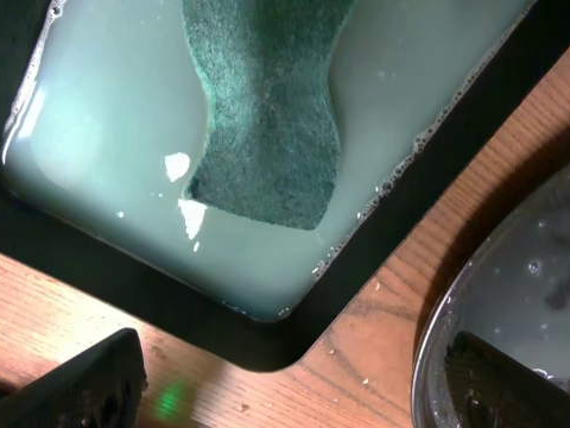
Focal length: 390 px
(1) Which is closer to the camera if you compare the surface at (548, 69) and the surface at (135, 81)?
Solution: The surface at (548, 69).
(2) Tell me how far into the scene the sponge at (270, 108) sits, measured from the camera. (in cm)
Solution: 16.4 centimetres.
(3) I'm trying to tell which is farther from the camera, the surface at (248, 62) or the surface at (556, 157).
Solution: The surface at (556, 157).
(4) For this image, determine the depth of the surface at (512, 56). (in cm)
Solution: 16.9 centimetres.
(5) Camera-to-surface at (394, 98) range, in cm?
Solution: 18.4 centimetres.
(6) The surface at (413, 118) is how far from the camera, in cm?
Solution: 18.8 centimetres.
